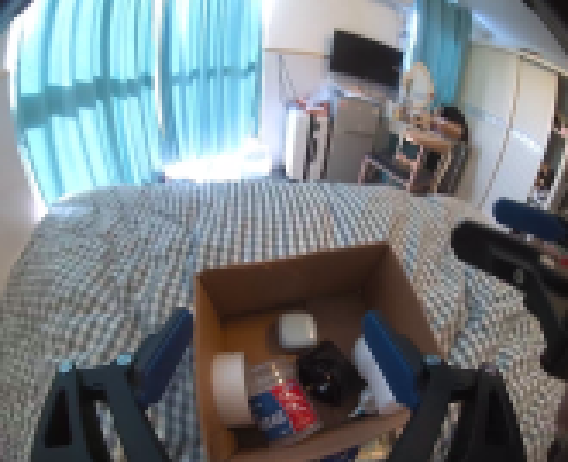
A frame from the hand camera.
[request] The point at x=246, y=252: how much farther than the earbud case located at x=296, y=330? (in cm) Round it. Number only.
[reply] 11
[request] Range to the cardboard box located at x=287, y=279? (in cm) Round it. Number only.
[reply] 26
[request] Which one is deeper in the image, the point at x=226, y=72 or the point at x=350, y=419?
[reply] point at x=226, y=72
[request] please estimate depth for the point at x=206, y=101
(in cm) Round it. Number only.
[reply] 183
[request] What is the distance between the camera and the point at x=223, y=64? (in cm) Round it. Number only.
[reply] 164
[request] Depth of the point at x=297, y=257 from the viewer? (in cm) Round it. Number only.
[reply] 24
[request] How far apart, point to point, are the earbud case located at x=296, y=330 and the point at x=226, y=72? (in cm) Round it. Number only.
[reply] 220
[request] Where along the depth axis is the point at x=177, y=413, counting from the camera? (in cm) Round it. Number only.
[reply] 18
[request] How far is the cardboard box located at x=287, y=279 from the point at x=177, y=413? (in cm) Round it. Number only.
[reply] 21
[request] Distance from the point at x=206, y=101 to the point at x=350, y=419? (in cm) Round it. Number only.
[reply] 230
